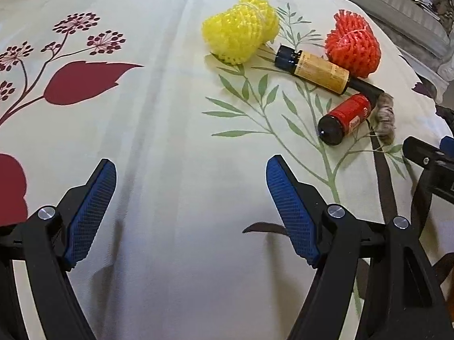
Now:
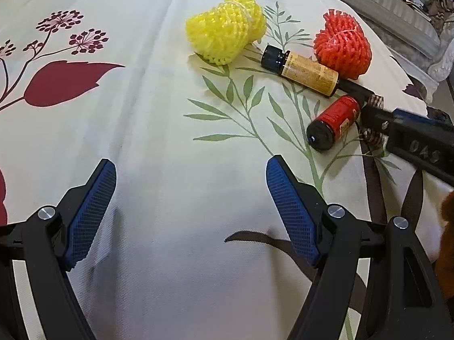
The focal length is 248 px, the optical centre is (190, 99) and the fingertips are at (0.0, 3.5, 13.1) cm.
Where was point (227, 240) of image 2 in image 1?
[245, 231]
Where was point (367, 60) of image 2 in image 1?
[377, 58]
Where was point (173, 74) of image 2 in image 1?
[191, 73]
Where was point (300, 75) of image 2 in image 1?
[312, 74]
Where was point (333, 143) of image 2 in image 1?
[342, 138]
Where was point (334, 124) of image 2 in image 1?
[344, 120]
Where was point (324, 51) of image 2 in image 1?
[336, 50]
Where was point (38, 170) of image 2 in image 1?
[60, 165]
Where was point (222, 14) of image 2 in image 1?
[237, 15]
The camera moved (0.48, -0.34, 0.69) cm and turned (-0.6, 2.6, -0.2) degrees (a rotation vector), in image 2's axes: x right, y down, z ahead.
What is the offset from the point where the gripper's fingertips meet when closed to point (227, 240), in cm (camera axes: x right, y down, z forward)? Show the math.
Same point in image 1: (245, 231)
Lens distortion: too large to triangulate
Depth by eye ≈ 11.5 cm
Right of the camera ≈ 1.9 cm
Down from the camera ≈ 7.5 cm
From the fingertips = (right, down, depth) - fingertips = (1.9, 7.5, 11.5) - (0.0, 3.5, 13.1) = (1.9, 4.0, -1.6) cm
Would closing now pinch that exact spot? no
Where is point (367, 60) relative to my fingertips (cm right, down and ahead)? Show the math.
Same point in image 1: (377, 58)
Lens distortion: too large to triangulate
Depth by eye ≈ 17.9 cm
Right of the camera ≈ 15.9 cm
Down from the camera ≈ -3.6 cm
From the fingertips = (right, down, depth) - fingertips = (15.9, -3.6, 17.9) - (0.0, 3.5, 13.1) = (15.9, -7.1, 4.8) cm
Would closing now pinch that exact spot? no
